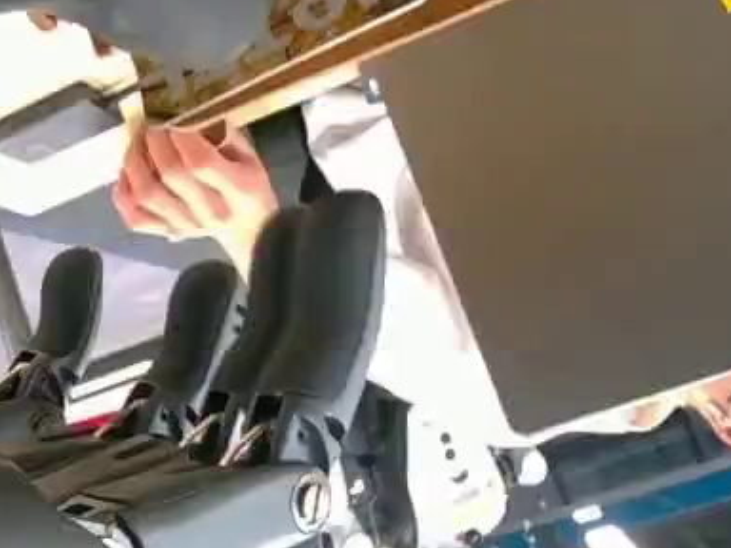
Question: Say which is nearer to the lens: the spot at pixel (505, 459) or the spot at pixel (549, 410). Use a full sentence.
Answer: Comparing how far the spot at pixel (505, 459) and the spot at pixel (549, 410) are from the camera, the nearer is the spot at pixel (549, 410).

Question: If I'm looking through this camera, how far away is the spot at pixel (589, 362)? (in mm) Answer in a sentence.
Answer: The distance from the camera to the spot at pixel (589, 362) comes out to 344 millimetres.

Question: Camera-to-spot at pixel (669, 375) range? (in mm) Use a full sentence.
Answer: The distance between the lens and the spot at pixel (669, 375) is 337 millimetres.

Question: Find the depth of the spot at pixel (558, 421). (in mm) Use a full sentence.
Answer: The spot at pixel (558, 421) has a depth from the camera of 341 millimetres.

Question: how far apart the spot at pixel (505, 459) and the spot at pixel (589, 362)
(in mm) Use a full sentence.
Answer: The spot at pixel (505, 459) and the spot at pixel (589, 362) are 1838 millimetres apart.

Question: Estimate, in the real 3D scene, the distance from the spot at pixel (549, 410) to the spot at pixel (558, 421). (in mm) Use a full sentence.
Answer: The spot at pixel (549, 410) and the spot at pixel (558, 421) sit about 6 millimetres from each other.

